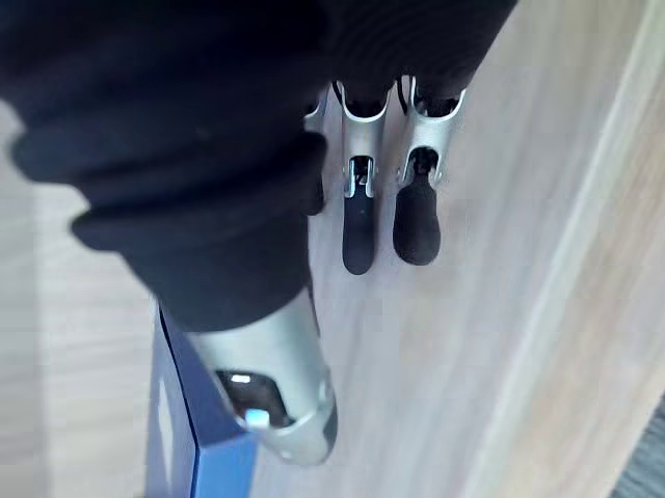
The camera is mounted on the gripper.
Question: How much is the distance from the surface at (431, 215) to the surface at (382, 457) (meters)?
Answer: 0.115 meters

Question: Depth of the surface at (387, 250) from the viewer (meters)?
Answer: 0.138 meters

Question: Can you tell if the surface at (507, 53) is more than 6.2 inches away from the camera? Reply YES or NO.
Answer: NO

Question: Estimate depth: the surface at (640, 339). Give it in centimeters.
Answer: 11.7 centimeters

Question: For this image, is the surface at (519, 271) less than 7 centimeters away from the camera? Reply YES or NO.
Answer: NO

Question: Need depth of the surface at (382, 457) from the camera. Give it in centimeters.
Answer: 14.9 centimeters

